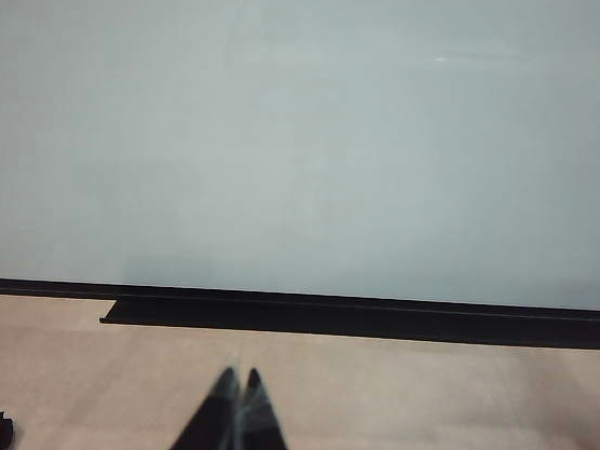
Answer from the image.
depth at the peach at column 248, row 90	not in the image
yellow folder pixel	not in view
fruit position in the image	fruit not found
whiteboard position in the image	column 277, row 94
